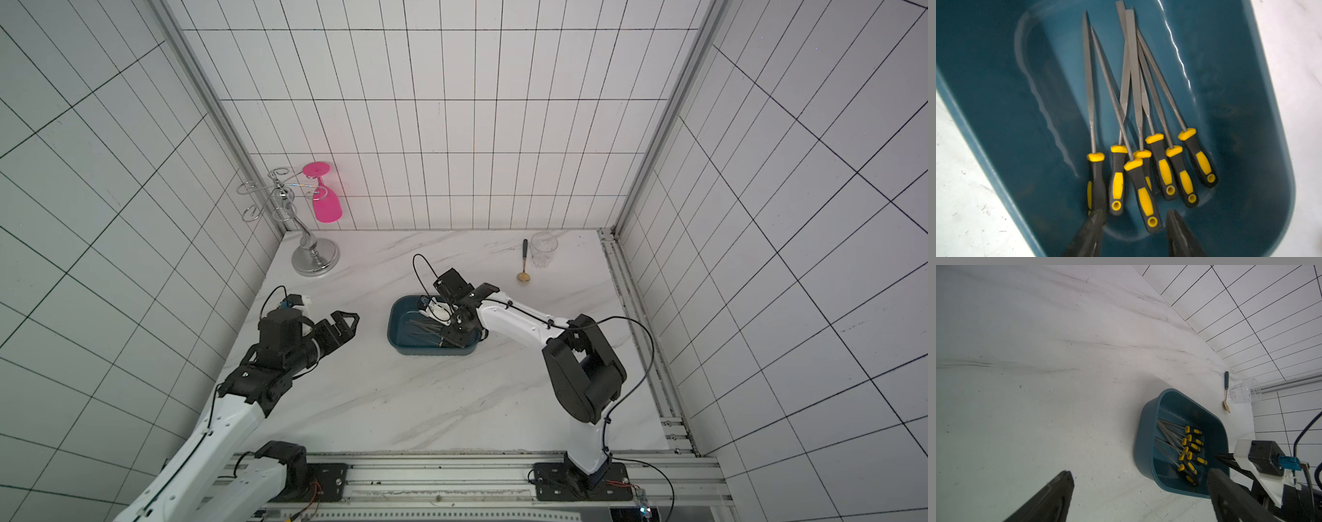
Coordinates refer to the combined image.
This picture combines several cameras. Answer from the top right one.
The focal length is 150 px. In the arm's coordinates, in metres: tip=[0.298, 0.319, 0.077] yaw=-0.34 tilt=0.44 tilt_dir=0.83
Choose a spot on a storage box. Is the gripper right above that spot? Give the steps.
Storage box: at (1264, 114)
Spot straight below the gripper: (1127, 187)
Gap right in the image: about 0.085 m
Gap up in the image: about 0.062 m
Image right, in the arm's axes = (cos(yaw), sin(yaw)) = (cos(-0.34), sin(-0.34)) = (0.943, -0.333)
Image up, in the arm's axes = (-sin(yaw), cos(yaw)) = (0.333, 0.943)
Move = gap right * image right + gap up * image up = 0.085 * (0.943, -0.333) + 0.062 * (0.333, 0.943) = (0.101, 0.030) m
Target = tip + move = (0.298, 0.319) + (0.101, 0.030) = (0.399, 0.349) m
Distance to move = sqrt(0.101^2 + 0.030^2) = 0.105 m
Lined up (within 0.02 m)? 0.105 >= 0.02, so no
